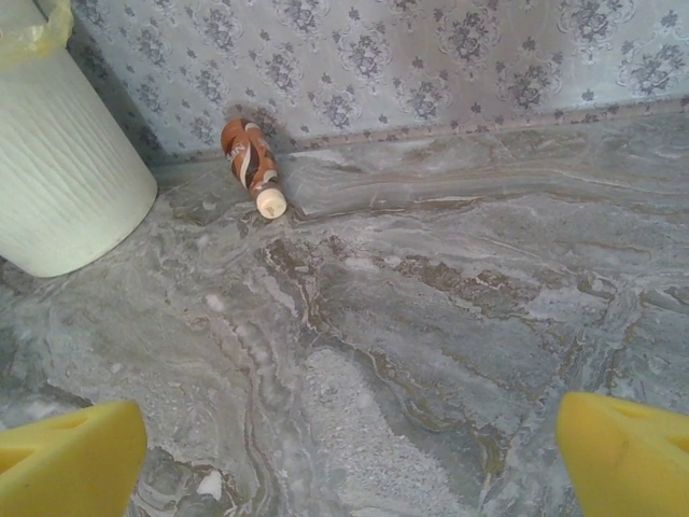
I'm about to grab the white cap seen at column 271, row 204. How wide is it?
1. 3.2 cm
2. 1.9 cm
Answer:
1
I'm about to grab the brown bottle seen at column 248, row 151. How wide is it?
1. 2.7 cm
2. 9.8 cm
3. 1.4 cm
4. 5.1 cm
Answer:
4
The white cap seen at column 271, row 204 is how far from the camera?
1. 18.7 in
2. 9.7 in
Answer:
1
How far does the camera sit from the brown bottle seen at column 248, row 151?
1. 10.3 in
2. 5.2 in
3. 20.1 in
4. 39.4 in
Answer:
3
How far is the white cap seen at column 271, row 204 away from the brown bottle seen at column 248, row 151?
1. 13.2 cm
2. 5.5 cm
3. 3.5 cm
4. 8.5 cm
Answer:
4
